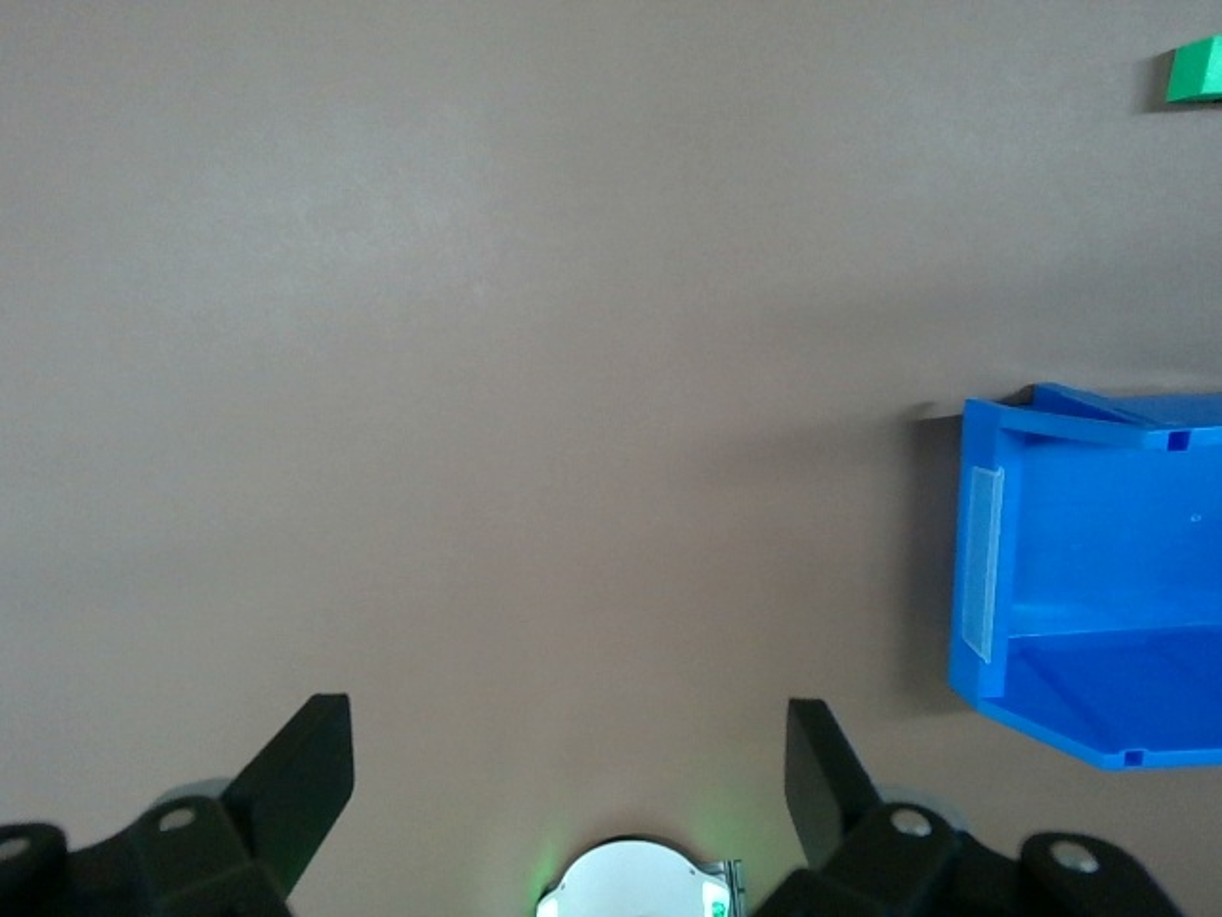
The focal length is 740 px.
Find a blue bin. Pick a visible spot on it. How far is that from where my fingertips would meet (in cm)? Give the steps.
Where the fingertips would meet: at (570, 746), depth ≈ 16.4 cm
Blue bin: at (1089, 562), depth ≈ 61.9 cm
Ahead = object depth - fingertip depth = 61.9 - 16.4 = 45.5 cm
Right of the fingertips ≈ 40.8 cm
Down from the fingertips ≈ 1.9 cm
Total distance = sqrt(ahead^2 + right^2 + down^2) = sqrt(45.5^2 + 40.8^2 + 1.9^2) = 61.1 cm
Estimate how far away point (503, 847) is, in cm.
69.9
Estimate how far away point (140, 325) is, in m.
0.587
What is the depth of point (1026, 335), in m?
0.573
